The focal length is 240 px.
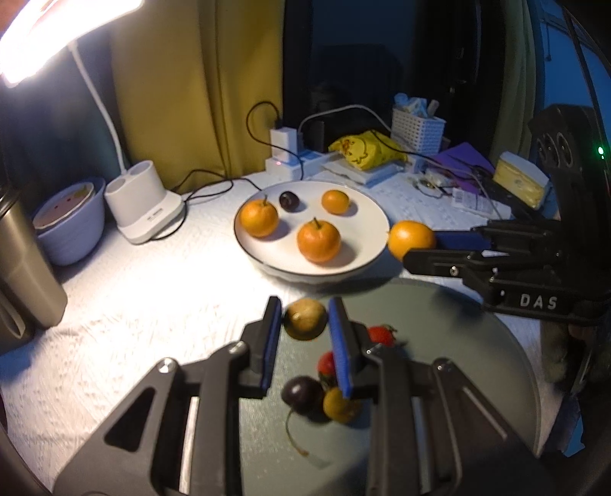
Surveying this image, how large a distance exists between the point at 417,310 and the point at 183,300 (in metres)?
0.227

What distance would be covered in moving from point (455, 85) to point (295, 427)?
1183 mm

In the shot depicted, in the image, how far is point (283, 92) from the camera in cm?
38.4

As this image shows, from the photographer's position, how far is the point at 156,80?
210 millimetres

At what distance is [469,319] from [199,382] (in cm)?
23.9

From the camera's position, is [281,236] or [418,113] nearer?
[281,236]

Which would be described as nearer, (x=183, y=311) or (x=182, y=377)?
(x=182, y=377)

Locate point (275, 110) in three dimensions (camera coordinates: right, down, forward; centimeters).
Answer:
(-4.8, -23.0, 34.6)

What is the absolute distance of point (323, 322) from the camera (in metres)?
0.120

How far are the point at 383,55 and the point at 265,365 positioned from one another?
724mm

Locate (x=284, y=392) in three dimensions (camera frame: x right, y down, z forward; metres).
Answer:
(-0.012, 0.094, 0.130)

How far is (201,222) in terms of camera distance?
0.301m

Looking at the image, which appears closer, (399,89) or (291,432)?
(291,432)

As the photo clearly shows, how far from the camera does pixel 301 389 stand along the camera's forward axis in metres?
0.129

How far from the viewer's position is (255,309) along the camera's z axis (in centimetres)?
20.4

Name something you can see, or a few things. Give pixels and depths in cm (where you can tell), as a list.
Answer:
- white plate (363,237): 27.2 cm
- pale bowl (72,221)
- small brownish-yellow round fruit (305,321): 11.6 cm
- grey-green round plate (458,343): 16.8 cm
- steel tumbler (23,260)
- dark cherry (301,393): 12.7 cm

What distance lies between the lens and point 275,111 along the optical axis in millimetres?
346

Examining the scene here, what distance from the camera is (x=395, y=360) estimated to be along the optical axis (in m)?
0.070
